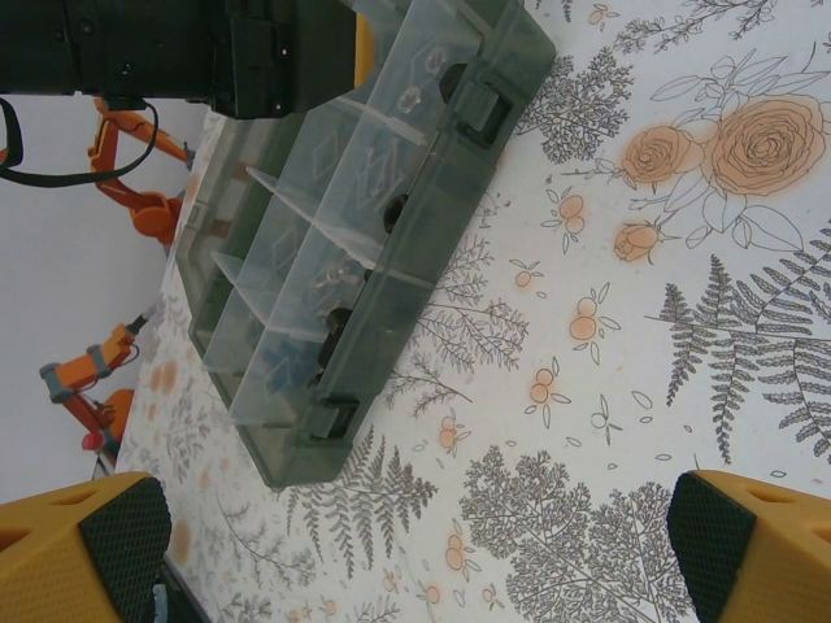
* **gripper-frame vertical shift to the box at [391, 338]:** 0.074 meters down
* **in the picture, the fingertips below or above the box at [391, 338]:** below
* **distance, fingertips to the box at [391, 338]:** 0.206 meters
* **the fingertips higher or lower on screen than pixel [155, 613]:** higher
